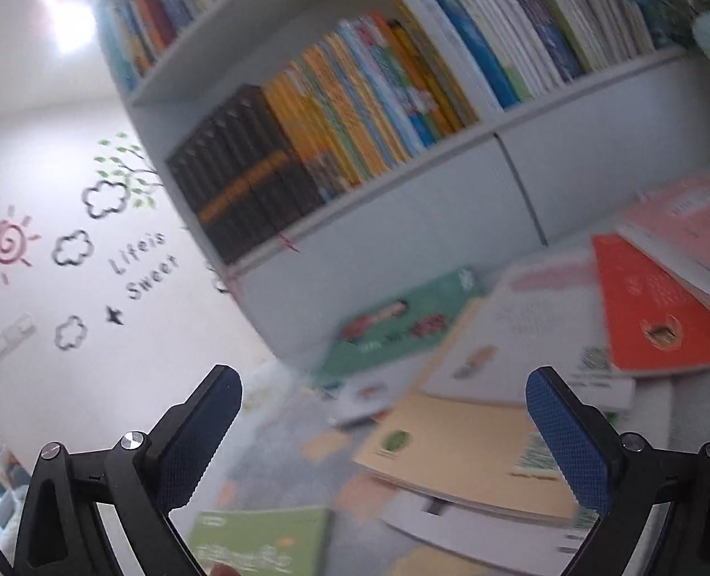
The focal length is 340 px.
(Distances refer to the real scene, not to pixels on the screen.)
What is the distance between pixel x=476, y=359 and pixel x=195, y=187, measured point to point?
I get 50.1 centimeters.
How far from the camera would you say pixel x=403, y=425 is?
That's 24.8 centimeters.
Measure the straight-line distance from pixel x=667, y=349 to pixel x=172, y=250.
roughly 205.6 centimeters
